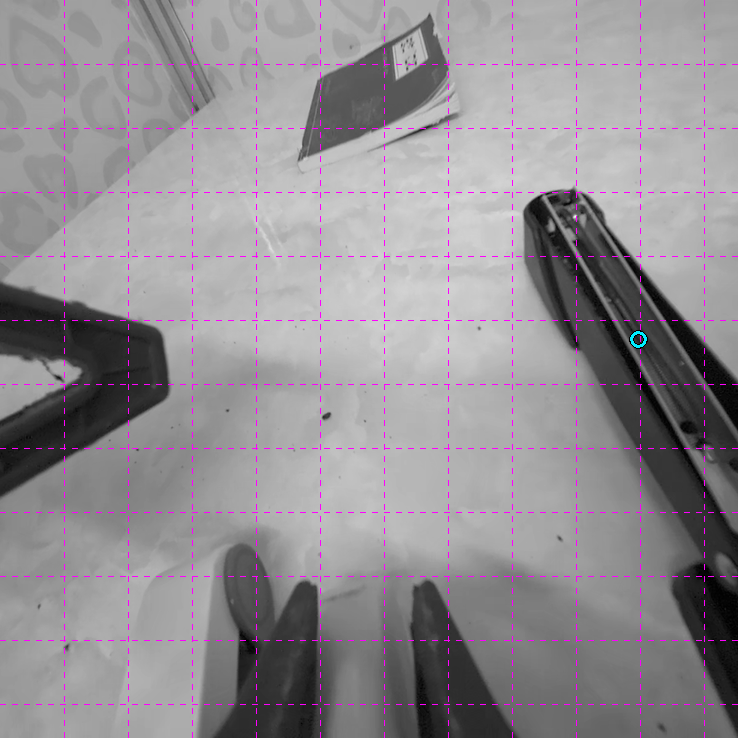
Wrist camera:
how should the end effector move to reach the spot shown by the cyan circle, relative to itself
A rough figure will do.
82 millimetres to the right, 41 millimetres up and 49 millimetres forward.
